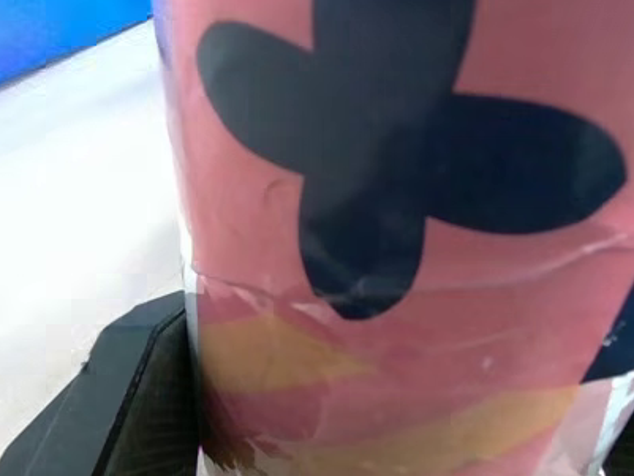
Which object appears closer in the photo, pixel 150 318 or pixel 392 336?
pixel 392 336

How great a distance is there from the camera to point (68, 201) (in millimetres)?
199

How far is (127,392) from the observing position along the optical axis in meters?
0.067

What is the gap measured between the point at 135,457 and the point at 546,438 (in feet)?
0.137

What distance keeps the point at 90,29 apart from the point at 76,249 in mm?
131

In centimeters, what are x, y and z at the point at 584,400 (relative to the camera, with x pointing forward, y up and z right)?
(6.0, -1.6, 2.7)

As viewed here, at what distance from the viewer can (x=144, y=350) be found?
0.072m

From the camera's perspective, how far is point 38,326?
0.159 m

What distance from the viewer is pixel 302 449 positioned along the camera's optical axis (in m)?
0.066

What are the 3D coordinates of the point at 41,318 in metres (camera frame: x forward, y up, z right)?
(0.161, -0.020, -0.069)

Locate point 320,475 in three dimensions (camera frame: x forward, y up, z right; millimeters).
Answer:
(67, -26, 0)

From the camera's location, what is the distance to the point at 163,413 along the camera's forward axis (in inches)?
2.83

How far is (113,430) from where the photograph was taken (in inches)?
2.47

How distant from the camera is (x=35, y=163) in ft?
0.713

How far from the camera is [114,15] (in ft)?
0.907

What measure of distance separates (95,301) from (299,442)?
0.373 feet
